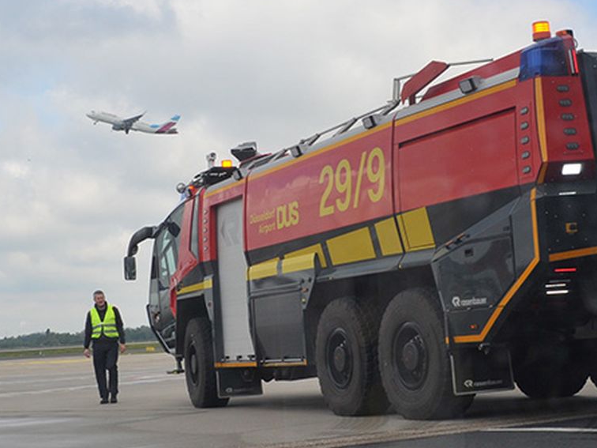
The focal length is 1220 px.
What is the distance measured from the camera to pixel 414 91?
11966 millimetres

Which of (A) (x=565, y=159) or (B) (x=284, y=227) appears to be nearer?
(A) (x=565, y=159)

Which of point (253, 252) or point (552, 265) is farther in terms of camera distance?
point (253, 252)

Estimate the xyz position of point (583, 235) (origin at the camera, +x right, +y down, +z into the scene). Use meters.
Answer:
(2.37, 0.10, 10.01)

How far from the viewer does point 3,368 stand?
46806mm

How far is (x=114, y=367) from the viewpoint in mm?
18973

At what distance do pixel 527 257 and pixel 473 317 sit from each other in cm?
91

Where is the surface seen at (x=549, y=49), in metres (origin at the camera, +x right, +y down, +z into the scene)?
(2.13, -1.48, 10.29)

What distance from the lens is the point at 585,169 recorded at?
33.2 feet

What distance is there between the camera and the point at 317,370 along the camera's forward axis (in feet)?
44.9

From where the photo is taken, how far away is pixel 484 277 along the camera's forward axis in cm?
1061

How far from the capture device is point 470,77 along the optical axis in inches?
437

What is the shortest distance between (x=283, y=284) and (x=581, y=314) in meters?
4.58

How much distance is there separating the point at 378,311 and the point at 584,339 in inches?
92.3

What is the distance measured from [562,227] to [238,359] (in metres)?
6.90

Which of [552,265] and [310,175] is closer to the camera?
[552,265]

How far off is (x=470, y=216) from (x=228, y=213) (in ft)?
19.6

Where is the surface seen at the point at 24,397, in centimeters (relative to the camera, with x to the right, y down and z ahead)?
(-486, 309, 2196)

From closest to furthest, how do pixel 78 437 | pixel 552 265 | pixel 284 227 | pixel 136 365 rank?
pixel 552 265, pixel 78 437, pixel 284 227, pixel 136 365

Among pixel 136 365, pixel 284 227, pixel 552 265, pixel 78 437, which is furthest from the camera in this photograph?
pixel 136 365

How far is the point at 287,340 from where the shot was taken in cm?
1455

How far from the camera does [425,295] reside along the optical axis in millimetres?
11590

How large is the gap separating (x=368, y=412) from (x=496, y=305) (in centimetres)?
290
